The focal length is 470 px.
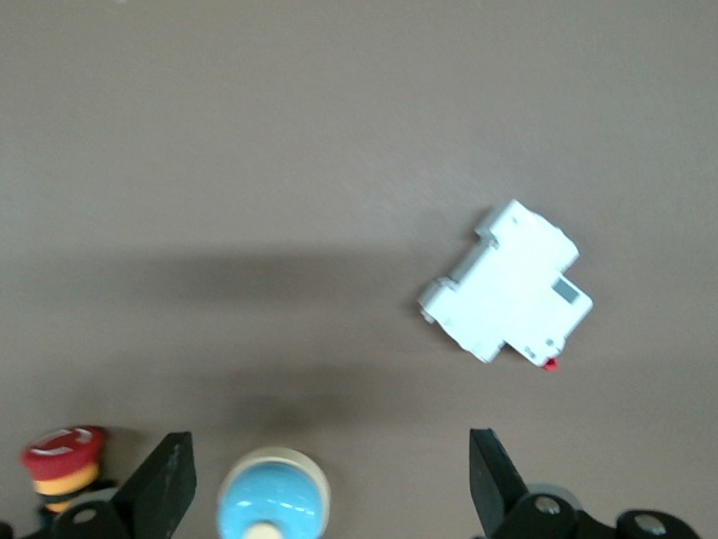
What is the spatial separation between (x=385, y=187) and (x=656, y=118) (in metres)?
0.160

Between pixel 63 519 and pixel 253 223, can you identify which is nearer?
pixel 63 519

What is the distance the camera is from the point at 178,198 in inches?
10.64

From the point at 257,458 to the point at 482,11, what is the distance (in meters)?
0.287

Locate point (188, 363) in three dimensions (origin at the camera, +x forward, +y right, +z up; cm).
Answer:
(27.8, -10.1, -5.6)

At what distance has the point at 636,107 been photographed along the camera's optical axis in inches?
10.40

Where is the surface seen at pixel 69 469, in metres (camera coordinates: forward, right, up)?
(0.254, -0.158, -0.109)

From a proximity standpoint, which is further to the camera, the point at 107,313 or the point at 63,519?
the point at 107,313

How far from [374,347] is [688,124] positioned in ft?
0.727

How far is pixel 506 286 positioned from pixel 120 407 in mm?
235

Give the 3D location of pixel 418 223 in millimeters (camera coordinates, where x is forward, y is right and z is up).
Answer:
(271, 34, 27)

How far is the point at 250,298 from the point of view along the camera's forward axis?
10.82 inches

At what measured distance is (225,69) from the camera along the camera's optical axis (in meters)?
0.264

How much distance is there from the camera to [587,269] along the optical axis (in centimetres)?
27.2

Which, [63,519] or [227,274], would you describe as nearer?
[63,519]

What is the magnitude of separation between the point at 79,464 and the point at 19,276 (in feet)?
0.374

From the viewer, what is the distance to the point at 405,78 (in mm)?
264

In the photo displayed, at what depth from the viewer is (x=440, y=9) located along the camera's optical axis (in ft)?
0.856

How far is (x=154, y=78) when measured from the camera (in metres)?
0.265

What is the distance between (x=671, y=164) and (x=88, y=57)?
1.112ft

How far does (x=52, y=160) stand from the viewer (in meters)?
0.269
